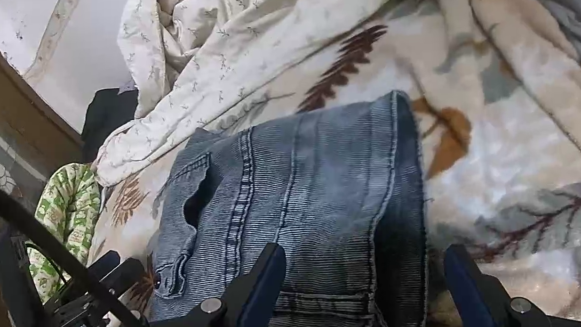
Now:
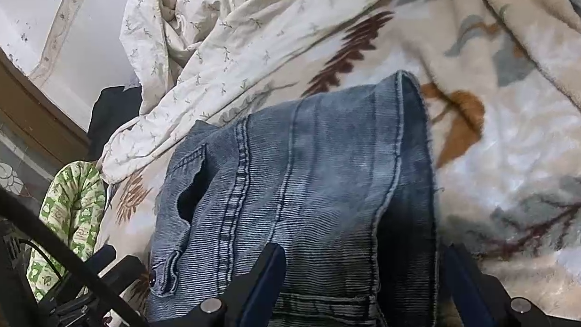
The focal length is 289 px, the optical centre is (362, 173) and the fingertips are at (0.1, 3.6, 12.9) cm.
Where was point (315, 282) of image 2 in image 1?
[317, 282]
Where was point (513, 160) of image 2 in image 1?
[495, 173]
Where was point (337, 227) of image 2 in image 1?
[337, 233]
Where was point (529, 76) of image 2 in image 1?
[514, 94]
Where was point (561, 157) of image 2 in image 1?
[539, 171]
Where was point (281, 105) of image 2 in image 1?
[284, 119]
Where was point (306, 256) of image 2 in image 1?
[309, 259]
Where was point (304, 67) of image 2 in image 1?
[301, 78]
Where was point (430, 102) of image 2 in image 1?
[420, 117]
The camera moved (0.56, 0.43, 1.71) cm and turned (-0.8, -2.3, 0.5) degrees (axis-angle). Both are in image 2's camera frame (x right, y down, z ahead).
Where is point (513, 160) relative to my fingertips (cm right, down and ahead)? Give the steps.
In image 1: (495, 173)
Lens distortion: too large to triangulate
Depth ≈ 15.2 cm
Right of the camera ≈ 8.8 cm
Down from the camera ≈ -0.7 cm
Offset = (right, down, depth) - fingertips = (8.8, -0.7, 15.2) - (0.1, 3.6, 12.9) = (8.7, -4.3, 2.3) cm
If I closed now, would that point be between the fingertips? no
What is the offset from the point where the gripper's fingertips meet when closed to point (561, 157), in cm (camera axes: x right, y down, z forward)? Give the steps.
In image 1: (539, 171)
Lens distortion: too large to triangulate
Depth ≈ 13.7 cm
Right of the camera ≈ 11.5 cm
Down from the camera ≈ -0.9 cm
Offset = (right, down, depth) - fingertips = (11.5, -0.9, 13.7) - (0.1, 3.6, 12.9) = (11.4, -4.5, 0.8) cm
If I closed now, would that point be between the fingertips? no
